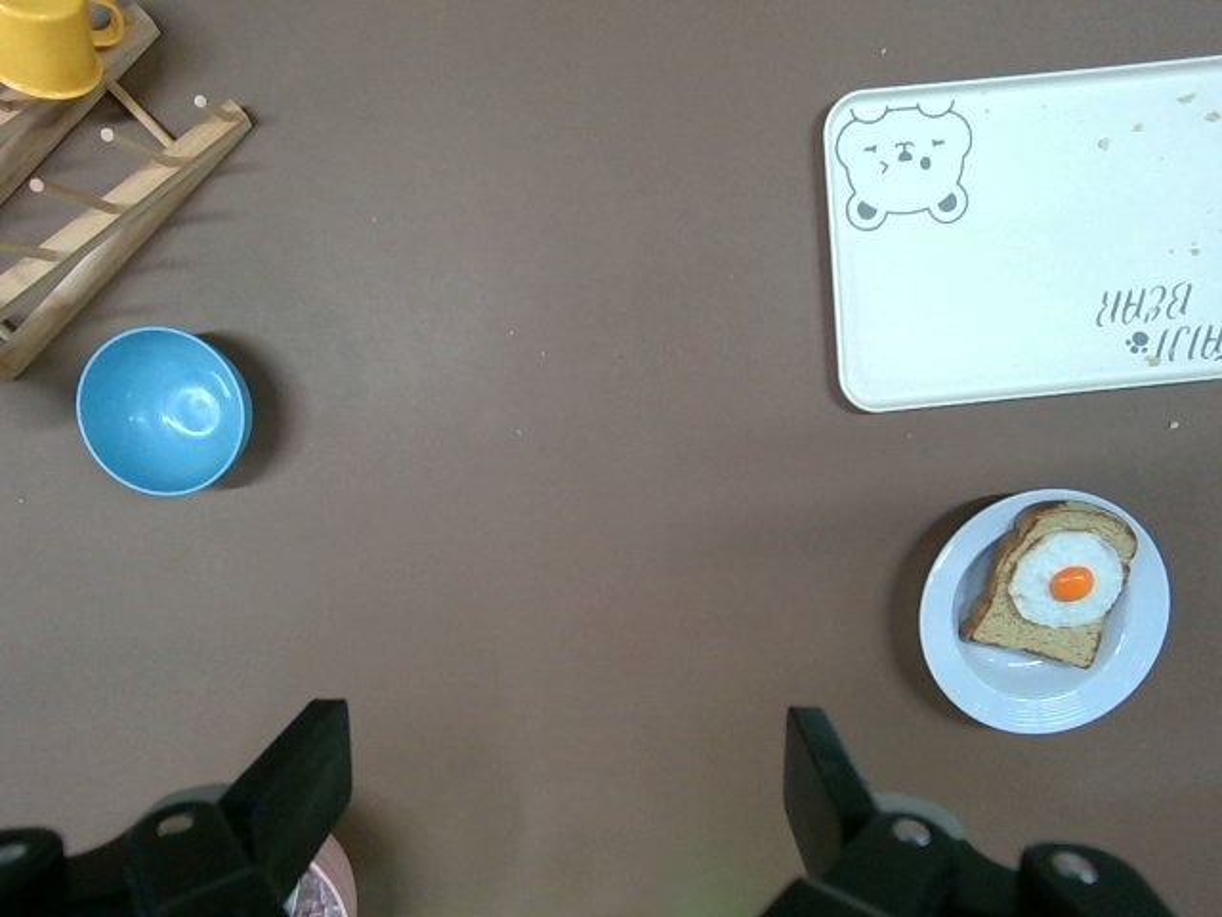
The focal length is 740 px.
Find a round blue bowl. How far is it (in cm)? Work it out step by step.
Pixel: (163, 402)
Opposite edges: (100, 348), (224, 472)
Apparent span = sqrt((224 - 100)**2 + (472 - 348)**2) = 175 px
Actual span ~ 13.7 cm
Distance from the camera = focal length * actual span / apparent span = 740 * 13.7 / 175 = 57.9 cm
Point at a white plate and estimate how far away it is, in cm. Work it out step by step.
Pixel: (1016, 692)
Opposite edges: (921, 611), (1169, 611)
Apparent span = 1169 - 921 = 248 px
Actual span ~ 22.0 cm
Distance from the camera = focal length * actual span / apparent span = 740 * 22.0 / 248 = 65.6 cm
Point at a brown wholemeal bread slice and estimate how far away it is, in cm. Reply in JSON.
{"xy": [995, 621], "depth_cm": 64.2}
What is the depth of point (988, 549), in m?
0.64
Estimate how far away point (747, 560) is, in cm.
66.5
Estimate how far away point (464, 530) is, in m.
0.66
